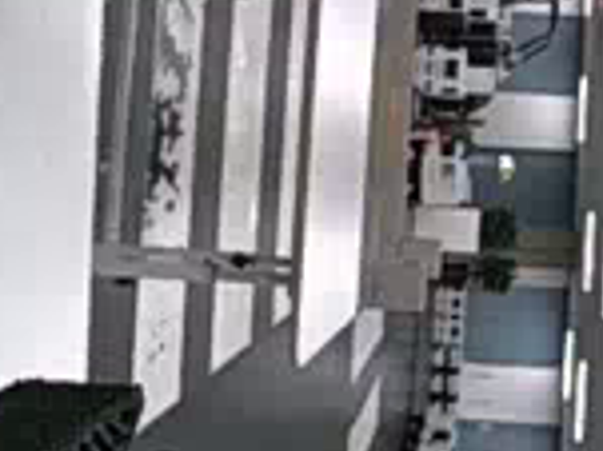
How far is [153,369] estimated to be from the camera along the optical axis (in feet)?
9.61

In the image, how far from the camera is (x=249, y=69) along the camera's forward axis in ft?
11.92

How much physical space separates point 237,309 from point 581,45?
898.7 cm

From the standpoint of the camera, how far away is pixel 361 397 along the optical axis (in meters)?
7.82

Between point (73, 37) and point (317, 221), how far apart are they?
2.897 feet

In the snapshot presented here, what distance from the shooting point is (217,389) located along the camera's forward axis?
11.844ft

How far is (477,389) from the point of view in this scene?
12504 mm

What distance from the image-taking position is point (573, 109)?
37.683ft

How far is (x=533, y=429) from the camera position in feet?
40.32

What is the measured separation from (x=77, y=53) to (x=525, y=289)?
1201.3 centimetres

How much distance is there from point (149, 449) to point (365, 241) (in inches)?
167.04

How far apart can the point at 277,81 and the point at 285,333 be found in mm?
1382

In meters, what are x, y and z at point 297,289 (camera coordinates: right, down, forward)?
(0.001, 0.097, 1.398)

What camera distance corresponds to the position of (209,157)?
3.27 meters

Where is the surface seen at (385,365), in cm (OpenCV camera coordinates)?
(90.6, 143.5, 915.8)

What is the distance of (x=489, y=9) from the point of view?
9805 mm

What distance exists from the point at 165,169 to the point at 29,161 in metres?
2.31

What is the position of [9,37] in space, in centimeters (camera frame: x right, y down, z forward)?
(-16.2, -10.9, 52.3)
